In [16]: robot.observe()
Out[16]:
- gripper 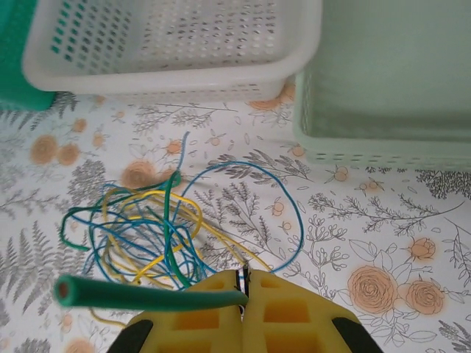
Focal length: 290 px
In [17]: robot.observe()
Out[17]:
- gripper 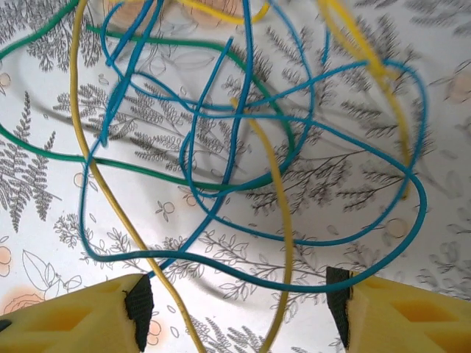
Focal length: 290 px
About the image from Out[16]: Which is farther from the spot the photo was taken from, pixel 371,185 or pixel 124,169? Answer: Pixel 124,169.
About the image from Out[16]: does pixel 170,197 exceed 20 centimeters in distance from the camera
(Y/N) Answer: Y.
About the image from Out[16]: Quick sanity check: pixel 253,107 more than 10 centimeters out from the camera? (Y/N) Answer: Y.
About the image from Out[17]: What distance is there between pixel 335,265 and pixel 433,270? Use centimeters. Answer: 4.2 centimeters.
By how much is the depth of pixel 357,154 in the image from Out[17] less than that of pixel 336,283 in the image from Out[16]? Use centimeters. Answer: 12.3 centimeters.
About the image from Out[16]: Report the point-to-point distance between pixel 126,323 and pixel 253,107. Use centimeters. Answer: 25.9 centimeters.
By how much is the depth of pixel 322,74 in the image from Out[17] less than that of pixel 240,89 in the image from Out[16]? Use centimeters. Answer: 12.9 centimeters.
